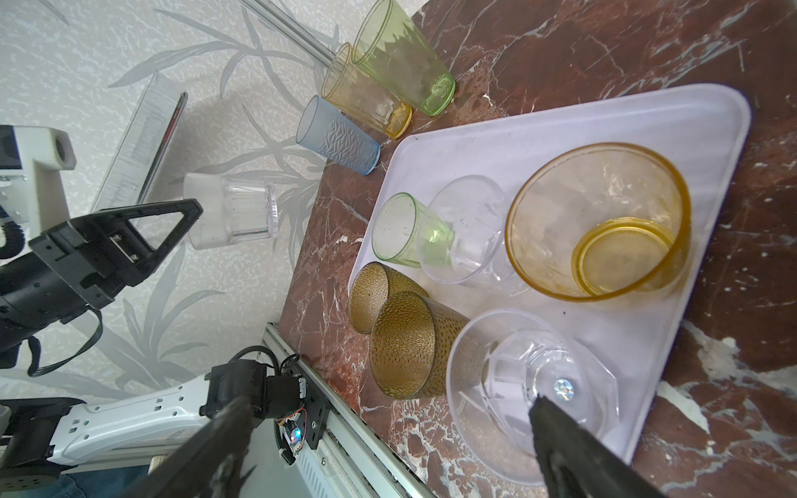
- Shift the hand to face the tray at (x=690, y=121): how much over and up or down? Answer in centimeters. Digits only. Use signs: + is right and up.
= 21.0, 7.6
